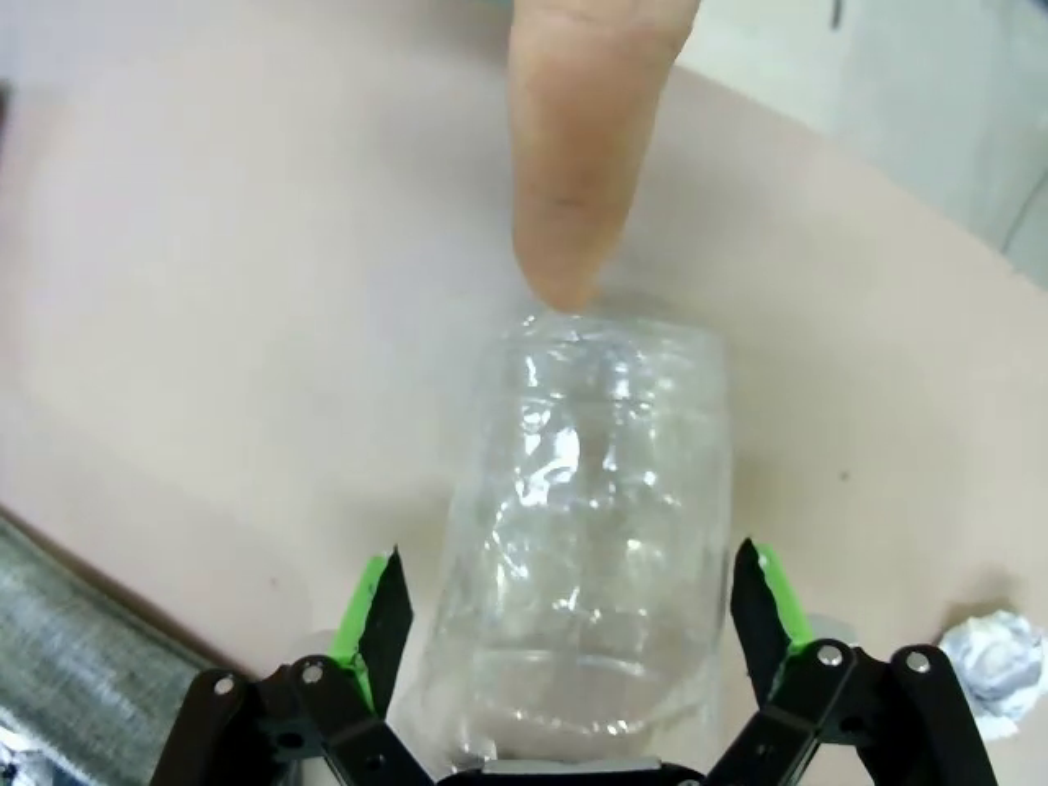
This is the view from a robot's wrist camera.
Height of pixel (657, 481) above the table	3.3 cm
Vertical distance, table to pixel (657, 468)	3.2 cm
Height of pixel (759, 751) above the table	11.1 cm
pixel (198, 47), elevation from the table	0.0 cm
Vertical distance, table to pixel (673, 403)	2.5 cm
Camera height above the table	17.3 cm
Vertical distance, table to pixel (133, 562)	0.0 cm
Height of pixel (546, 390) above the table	2.3 cm
